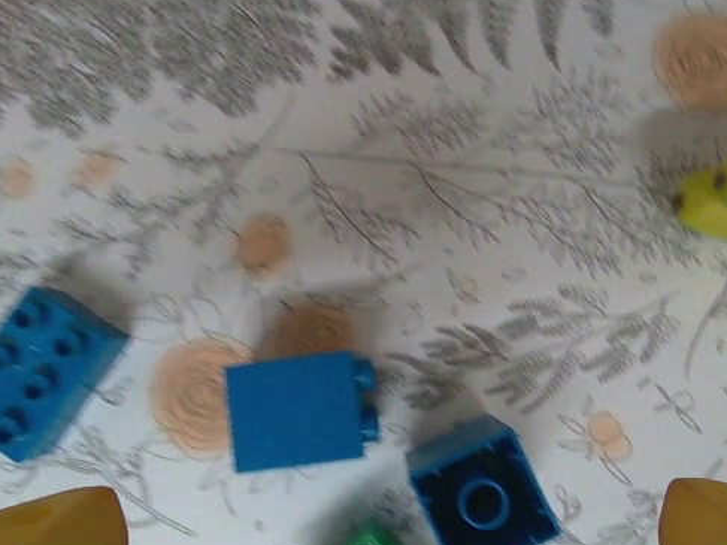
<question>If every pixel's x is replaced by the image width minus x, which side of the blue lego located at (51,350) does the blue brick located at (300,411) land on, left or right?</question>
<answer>left</answer>
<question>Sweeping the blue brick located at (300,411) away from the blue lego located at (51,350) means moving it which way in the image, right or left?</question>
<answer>right</answer>
